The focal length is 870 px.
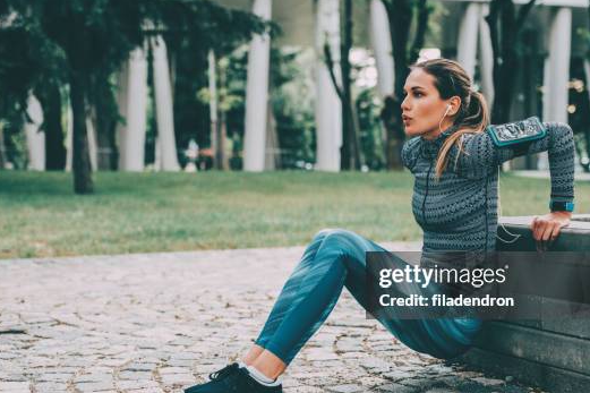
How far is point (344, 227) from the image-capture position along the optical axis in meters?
13.9

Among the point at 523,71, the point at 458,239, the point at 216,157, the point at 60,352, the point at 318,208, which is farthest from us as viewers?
the point at 523,71

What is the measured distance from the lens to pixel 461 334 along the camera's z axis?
12.9 ft

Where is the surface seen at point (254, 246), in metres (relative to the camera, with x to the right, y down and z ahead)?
(-0.55, 0.67, 11.65)

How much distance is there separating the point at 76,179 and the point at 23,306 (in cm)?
1399

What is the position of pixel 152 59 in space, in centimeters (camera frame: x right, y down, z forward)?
(-333, -320, 2034)

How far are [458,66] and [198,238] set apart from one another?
353 inches

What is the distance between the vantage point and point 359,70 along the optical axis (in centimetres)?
4544

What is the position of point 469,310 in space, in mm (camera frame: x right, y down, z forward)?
(807, 529, 4005)

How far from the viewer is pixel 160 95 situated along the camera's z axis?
121ft

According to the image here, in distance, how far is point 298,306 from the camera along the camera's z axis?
370 centimetres

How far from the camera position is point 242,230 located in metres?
13.6

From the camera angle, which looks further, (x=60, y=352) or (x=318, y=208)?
(x=318, y=208)

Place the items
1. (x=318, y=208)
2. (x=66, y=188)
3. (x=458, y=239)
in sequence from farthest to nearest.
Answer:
1. (x=66, y=188)
2. (x=318, y=208)
3. (x=458, y=239)

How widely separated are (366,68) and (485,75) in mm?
6592

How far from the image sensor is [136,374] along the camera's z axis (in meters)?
4.66

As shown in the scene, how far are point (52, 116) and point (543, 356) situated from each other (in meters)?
16.6

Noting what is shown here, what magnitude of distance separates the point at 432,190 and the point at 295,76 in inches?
1845

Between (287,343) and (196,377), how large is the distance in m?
1.09

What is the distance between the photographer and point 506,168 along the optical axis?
39273mm

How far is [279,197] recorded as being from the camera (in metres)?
20.3

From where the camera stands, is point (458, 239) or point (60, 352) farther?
point (60, 352)

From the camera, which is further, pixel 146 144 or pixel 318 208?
pixel 146 144
